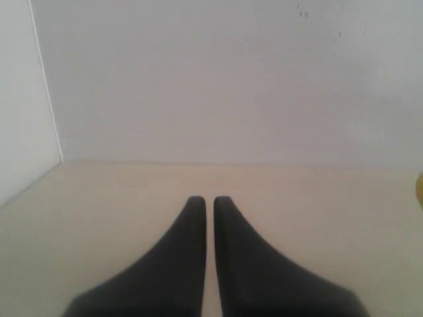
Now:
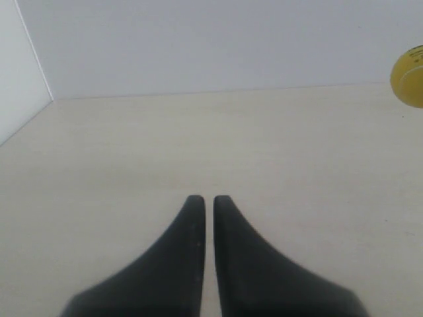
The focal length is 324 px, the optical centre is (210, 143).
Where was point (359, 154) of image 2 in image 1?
[351, 239]
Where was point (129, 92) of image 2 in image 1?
[133, 155]
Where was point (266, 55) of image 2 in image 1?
[265, 133]
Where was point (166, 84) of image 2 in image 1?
[170, 150]
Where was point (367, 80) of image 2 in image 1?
[359, 164]
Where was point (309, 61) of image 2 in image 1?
[305, 141]
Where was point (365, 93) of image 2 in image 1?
[357, 176]
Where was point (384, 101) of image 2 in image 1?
[375, 185]
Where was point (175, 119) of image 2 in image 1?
[175, 185]
